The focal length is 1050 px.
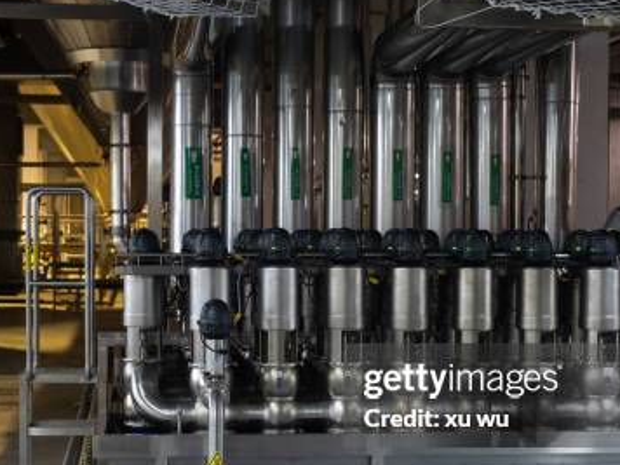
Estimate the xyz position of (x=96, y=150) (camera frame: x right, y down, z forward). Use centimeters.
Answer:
(-362, -139, 1775)

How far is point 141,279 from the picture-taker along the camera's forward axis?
4.38 meters

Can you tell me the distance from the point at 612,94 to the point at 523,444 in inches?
403

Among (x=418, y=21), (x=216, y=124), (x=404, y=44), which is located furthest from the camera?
(x=216, y=124)

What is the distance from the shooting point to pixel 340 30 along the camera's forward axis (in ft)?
18.6

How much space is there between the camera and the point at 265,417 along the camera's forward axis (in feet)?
14.5

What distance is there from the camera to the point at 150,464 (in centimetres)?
401

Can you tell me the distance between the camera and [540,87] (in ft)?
19.7

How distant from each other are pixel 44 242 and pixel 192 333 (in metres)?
15.2

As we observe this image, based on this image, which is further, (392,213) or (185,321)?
(392,213)

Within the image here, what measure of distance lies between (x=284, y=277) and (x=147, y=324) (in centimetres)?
63

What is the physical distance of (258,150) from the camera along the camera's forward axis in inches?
224

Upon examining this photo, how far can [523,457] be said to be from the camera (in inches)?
164

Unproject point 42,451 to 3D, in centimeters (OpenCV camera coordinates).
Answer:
(-163, 134, 629)

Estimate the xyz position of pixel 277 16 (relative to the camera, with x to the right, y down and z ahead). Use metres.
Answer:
(-0.17, -1.15, 5.66)

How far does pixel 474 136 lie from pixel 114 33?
2.57m

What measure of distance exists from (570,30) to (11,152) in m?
17.1

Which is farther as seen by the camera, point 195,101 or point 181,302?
point 195,101

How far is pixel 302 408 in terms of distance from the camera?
444cm

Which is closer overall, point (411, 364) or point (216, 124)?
point (411, 364)

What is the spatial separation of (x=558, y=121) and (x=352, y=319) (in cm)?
220

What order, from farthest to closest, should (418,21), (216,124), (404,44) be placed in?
(216,124), (404,44), (418,21)

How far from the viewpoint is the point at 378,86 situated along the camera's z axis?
5632 millimetres
